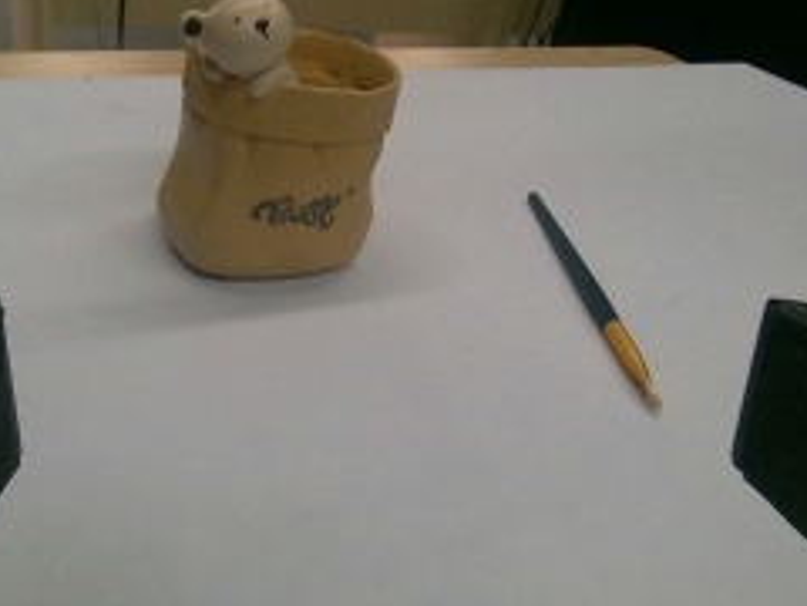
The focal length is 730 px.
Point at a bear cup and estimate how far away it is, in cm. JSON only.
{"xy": [267, 186], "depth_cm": 25.3}
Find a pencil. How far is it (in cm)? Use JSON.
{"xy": [593, 297], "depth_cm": 29.9}
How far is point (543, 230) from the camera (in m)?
0.35
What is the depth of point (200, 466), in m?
0.21
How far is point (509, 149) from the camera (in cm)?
42.5
